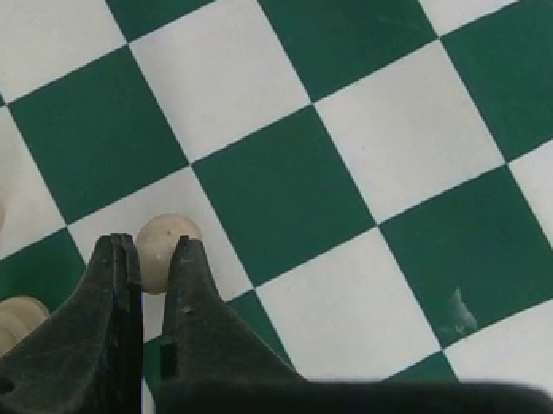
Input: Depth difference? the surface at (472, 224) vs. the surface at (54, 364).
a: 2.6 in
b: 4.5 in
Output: b
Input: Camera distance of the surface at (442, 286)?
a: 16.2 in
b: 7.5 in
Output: b
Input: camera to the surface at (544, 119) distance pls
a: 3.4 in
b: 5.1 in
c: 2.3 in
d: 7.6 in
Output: d
